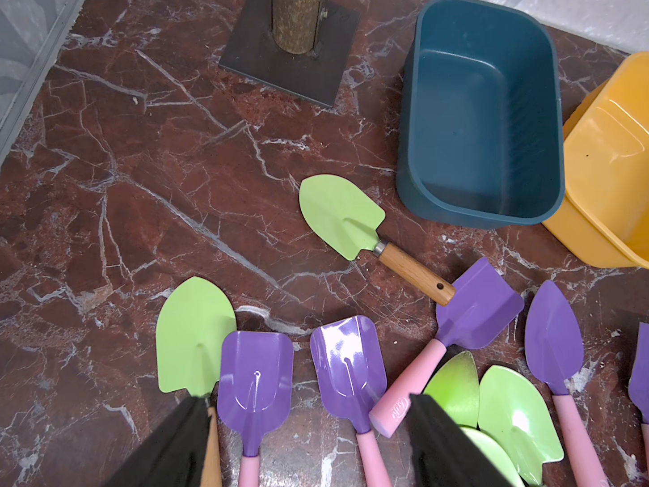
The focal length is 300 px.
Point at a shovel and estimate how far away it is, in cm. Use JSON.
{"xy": [255, 384], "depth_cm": 28.1}
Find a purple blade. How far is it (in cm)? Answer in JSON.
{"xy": [345, 341], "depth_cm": 29.1}
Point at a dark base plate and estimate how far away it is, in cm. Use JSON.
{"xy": [306, 75], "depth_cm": 36.9}
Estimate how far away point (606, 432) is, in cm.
32.7
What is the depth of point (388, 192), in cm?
35.4
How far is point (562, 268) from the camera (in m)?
0.362
